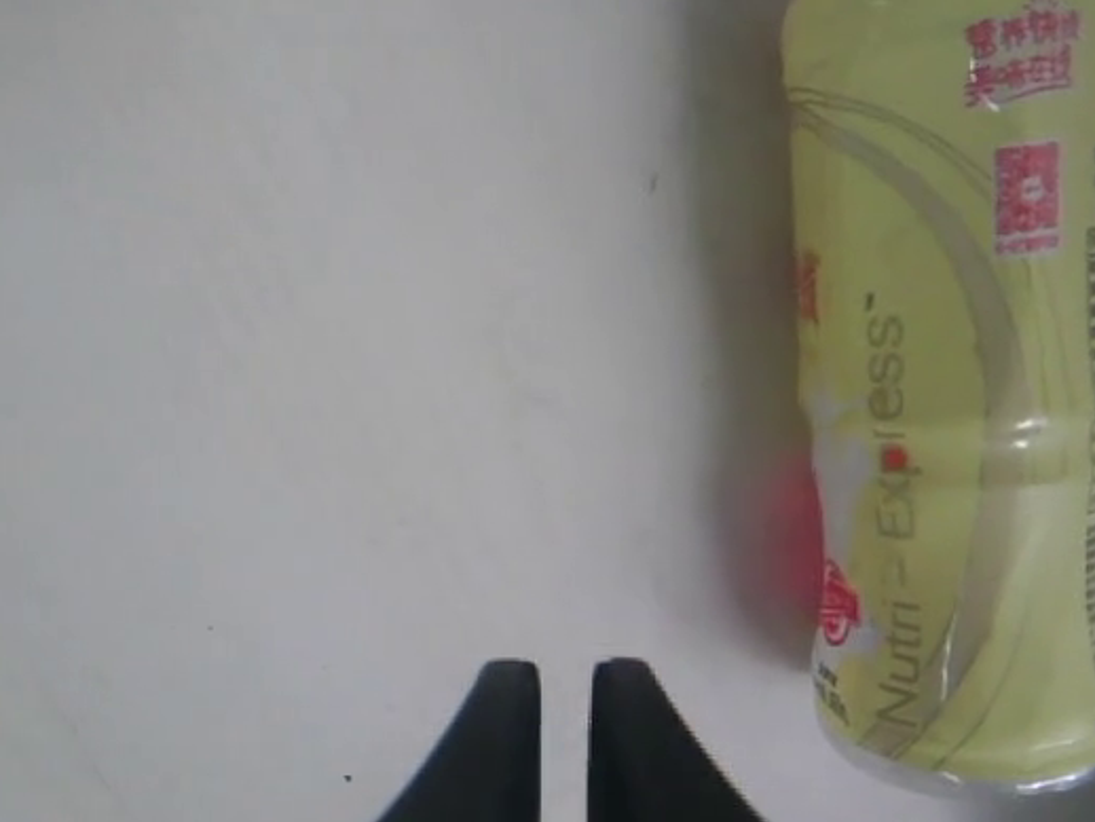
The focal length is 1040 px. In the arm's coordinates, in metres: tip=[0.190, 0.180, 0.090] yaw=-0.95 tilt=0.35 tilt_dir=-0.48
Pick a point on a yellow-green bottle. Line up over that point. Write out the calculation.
Yellow-green bottle: at (956, 385)
Going straight down, the gripper lands at: (401, 504)
Error right in the image ≈ 0.093 m
Error up in the image ≈ 0.032 m
Image right, in the arm's axes = (cos(yaw), sin(yaw)) = (cos(-0.95), sin(-0.95)) = (0.582, -0.813)
Image up, in the arm's axes = (-sin(yaw), cos(yaw)) = (0.813, 0.582)
Move = error right × image right + error up × image up = 0.093 × (0.582, -0.813) + 0.032 × (0.813, 0.582) = (0.080, -0.057) m
Goal = tip + move = (0.190, 0.180) + (0.080, -0.057) = (0.270, 0.123) m
Length of the move = √(0.080² + (-0.057)²) = 0.098 m
Lined up already (within 0.02 m)? 0.098 ≥ 0.02, so no
